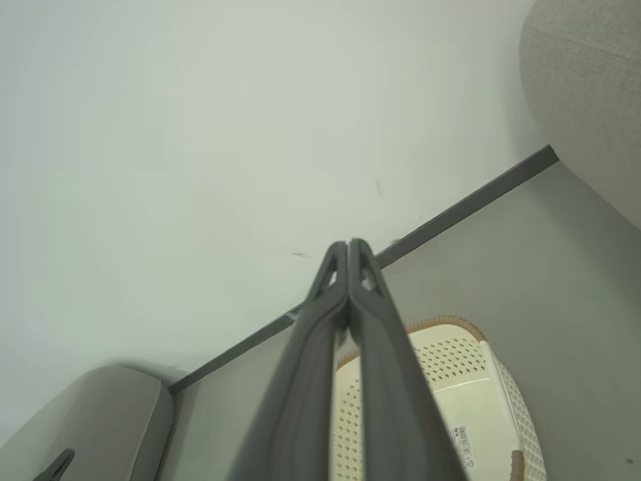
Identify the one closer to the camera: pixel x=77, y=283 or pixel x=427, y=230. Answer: Pixel x=427, y=230
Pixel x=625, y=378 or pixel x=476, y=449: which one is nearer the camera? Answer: Pixel x=625, y=378
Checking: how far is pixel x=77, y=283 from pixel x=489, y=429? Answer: ~1006 millimeters
